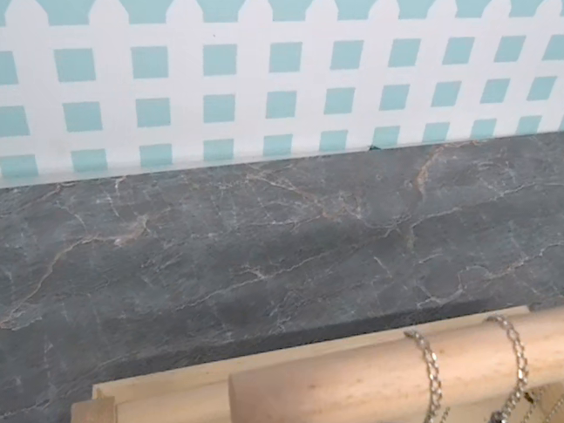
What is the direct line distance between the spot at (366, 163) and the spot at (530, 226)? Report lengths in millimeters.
164 millimeters

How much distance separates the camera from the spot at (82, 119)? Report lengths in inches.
20.8 inches

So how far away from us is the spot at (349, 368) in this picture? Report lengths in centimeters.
14.8 centimeters

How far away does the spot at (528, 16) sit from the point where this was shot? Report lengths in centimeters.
55.7 centimeters

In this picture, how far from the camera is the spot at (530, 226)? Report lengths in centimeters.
54.0 centimeters

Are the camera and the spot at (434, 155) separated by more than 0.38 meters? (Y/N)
Y

